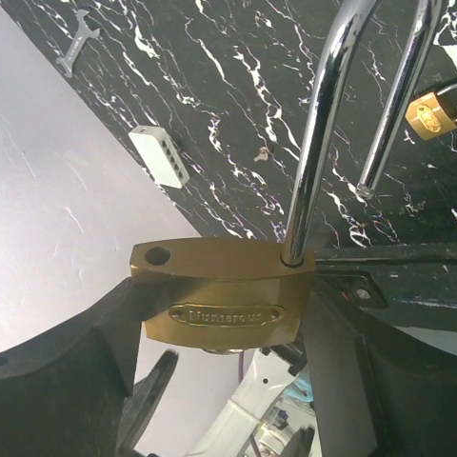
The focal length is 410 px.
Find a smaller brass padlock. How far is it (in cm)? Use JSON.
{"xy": [430, 114], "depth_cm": 32.9}
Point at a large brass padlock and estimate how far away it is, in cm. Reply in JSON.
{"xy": [234, 294], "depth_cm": 12.8}
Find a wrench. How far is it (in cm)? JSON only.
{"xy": [86, 33], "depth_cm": 55.7}
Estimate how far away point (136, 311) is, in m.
0.124
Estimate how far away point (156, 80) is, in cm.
54.2
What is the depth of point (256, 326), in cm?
13.9
